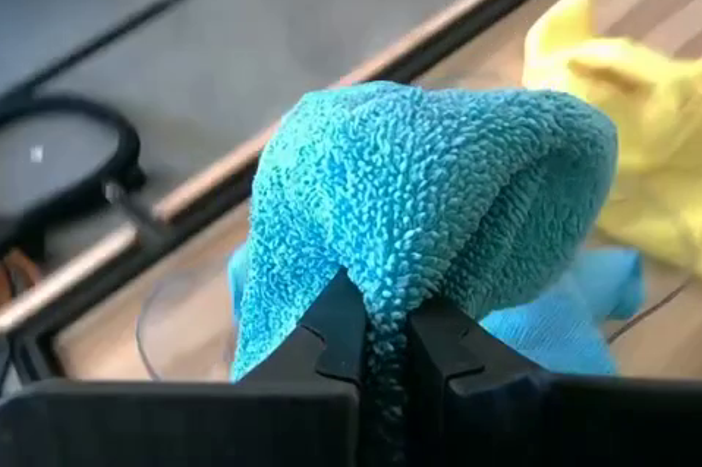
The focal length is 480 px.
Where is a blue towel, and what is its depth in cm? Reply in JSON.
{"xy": [434, 189], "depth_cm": 8.6}
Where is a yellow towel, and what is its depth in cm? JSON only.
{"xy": [701, 205], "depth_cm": 33.2}
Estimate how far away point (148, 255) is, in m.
0.360
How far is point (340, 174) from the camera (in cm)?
9.7
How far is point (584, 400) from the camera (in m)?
0.035
